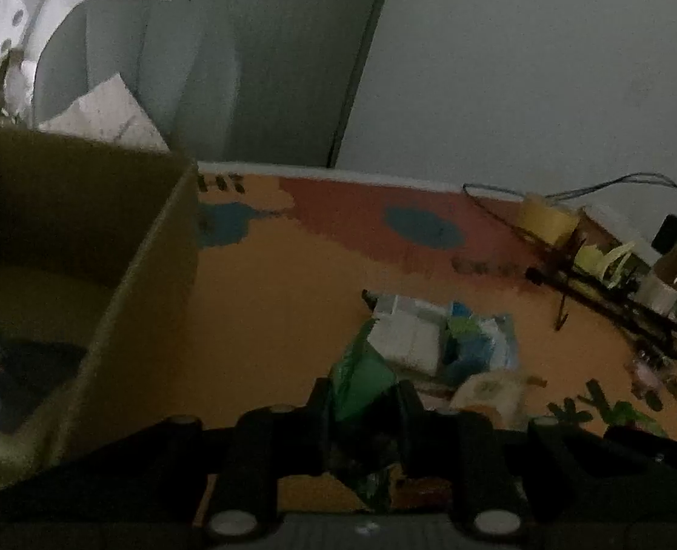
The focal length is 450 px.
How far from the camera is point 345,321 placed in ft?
1.034

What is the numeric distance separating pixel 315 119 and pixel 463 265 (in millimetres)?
1715

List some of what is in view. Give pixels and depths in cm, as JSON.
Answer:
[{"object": "dark green snack packet", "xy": [362, 381], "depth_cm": 13.5}, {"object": "open cardboard box", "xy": [153, 266], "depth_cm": 16.5}]

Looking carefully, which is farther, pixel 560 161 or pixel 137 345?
pixel 560 161

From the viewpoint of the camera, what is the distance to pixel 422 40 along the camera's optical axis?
146.2 centimetres

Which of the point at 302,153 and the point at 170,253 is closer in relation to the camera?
the point at 170,253

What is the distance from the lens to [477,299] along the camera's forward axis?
1.259 ft

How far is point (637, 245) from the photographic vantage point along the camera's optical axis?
25.32 inches

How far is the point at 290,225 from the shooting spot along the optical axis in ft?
1.343

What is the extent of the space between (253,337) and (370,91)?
1760mm

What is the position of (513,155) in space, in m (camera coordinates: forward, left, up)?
(1.101, -0.457, 0.319)

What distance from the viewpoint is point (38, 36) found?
49.81 inches

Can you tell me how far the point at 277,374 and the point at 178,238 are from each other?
0.100 m

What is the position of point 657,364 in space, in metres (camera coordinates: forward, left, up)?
(0.359, -0.315, -0.088)

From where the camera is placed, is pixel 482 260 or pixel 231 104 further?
pixel 231 104

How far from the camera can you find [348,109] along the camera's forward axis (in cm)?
197.8

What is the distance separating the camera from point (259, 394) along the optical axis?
243 mm

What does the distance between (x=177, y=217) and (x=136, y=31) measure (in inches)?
35.83
